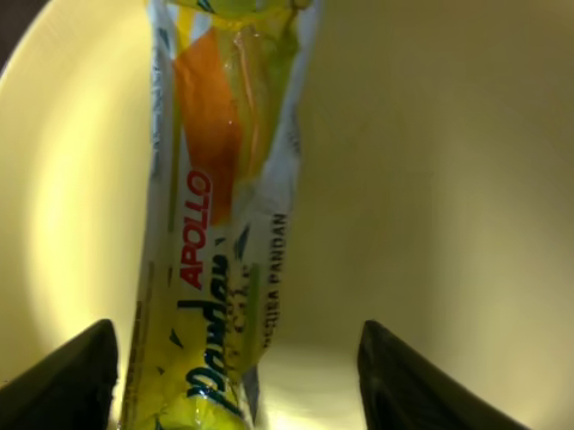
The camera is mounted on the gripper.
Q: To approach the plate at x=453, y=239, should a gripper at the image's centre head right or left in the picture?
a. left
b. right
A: b
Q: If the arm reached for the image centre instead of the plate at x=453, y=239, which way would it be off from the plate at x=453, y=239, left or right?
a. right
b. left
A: b
